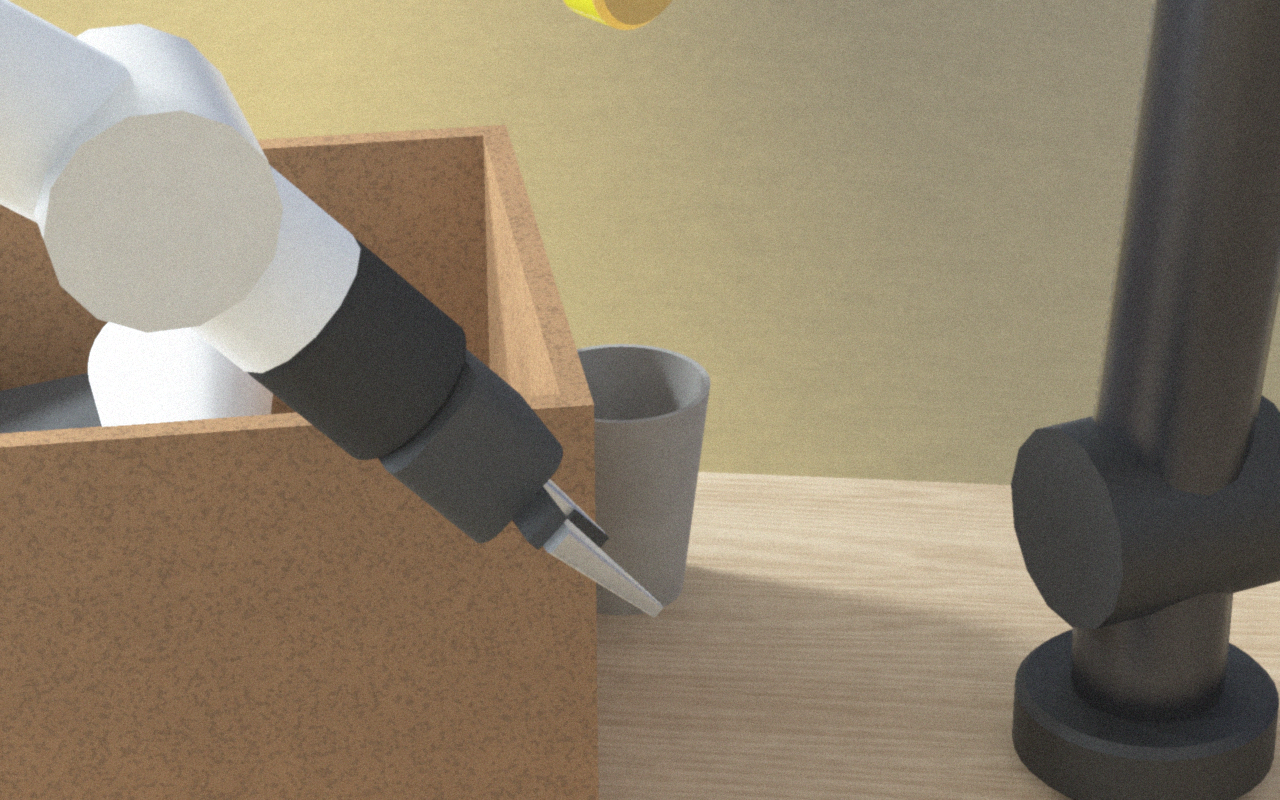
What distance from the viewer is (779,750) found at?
1.476 meters

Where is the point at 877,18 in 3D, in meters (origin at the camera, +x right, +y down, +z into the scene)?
(0.309, -0.496, 4.296)

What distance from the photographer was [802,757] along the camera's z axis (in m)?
1.471

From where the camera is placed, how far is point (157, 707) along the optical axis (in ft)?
4.342

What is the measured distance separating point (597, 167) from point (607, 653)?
2.326m

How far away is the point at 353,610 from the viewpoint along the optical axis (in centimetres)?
131.7

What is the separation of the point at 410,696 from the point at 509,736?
46 millimetres

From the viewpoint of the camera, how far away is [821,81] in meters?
4.092

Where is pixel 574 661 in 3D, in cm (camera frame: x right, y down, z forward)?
(-2.7, 10.6, 134.3)

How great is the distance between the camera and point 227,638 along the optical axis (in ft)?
4.312

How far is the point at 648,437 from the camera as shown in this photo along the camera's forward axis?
1.530 meters

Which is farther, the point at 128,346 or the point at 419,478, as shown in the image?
the point at 128,346

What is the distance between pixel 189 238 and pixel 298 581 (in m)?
0.300

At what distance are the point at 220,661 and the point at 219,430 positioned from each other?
10.3 centimetres

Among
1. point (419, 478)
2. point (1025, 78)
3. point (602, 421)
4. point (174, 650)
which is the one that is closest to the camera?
point (419, 478)

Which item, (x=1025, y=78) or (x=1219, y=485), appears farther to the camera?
(x=1025, y=78)

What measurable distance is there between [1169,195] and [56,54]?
485mm

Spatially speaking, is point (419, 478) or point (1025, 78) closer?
point (419, 478)

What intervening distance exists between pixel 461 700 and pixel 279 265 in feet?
1.081

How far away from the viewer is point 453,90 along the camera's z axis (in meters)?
4.069

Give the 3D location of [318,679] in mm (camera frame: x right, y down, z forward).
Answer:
(-129, 112, 1329)

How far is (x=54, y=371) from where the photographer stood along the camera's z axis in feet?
5.140

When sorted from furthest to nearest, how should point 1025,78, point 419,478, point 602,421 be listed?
point 1025,78 → point 602,421 → point 419,478
